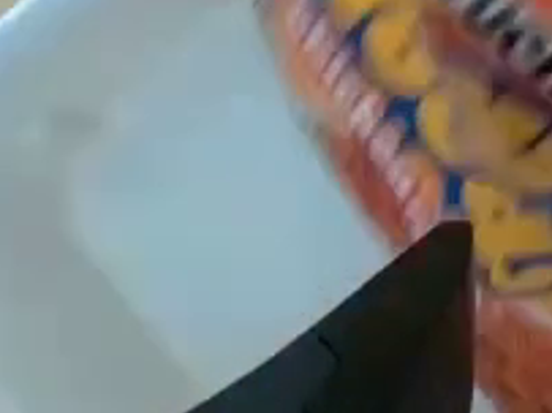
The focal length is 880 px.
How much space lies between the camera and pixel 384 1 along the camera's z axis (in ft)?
0.38

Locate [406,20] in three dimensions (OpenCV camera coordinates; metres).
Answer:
(0.017, -0.024, 0.112)

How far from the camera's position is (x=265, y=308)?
0.21 meters

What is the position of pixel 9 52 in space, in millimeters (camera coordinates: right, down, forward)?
(-51, -31, 189)

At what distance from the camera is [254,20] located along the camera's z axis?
198mm

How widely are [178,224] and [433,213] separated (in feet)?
0.31

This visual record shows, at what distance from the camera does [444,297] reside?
8.3 centimetres

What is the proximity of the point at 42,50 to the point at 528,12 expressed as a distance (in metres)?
0.14

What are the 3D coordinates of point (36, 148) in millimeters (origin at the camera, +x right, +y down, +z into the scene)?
(-53, -14, 220)

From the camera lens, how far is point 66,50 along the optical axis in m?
0.21

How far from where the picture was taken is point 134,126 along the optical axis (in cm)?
20.9

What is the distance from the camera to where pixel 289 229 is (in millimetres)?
201

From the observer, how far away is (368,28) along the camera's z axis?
121 mm

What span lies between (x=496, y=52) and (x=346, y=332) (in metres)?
0.04

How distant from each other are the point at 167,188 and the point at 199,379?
0.04m

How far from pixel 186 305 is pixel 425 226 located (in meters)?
0.10

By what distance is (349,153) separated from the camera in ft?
0.46
